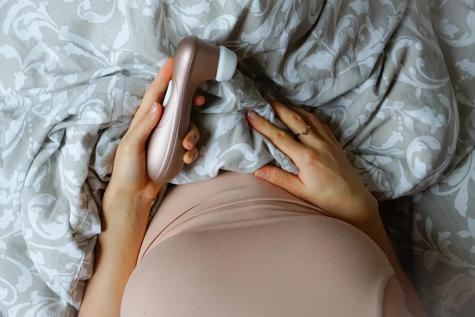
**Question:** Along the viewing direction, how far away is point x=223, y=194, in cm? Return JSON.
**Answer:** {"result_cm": 59.1}

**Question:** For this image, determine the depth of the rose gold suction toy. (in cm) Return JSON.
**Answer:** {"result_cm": 54.8}

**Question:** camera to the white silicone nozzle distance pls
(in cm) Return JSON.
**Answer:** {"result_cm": 53.4}

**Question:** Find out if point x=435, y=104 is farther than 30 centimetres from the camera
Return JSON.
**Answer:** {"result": true}

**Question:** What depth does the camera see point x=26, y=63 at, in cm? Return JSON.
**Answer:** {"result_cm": 60.2}

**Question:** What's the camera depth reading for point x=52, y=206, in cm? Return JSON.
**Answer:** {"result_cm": 59.0}

